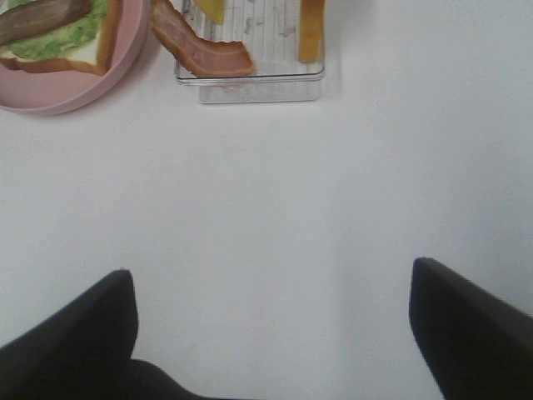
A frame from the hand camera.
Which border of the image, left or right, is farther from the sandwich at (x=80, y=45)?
right

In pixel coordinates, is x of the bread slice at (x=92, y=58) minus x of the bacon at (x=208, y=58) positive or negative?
negative

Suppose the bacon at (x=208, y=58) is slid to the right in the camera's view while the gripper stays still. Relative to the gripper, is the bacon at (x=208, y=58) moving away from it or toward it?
toward it

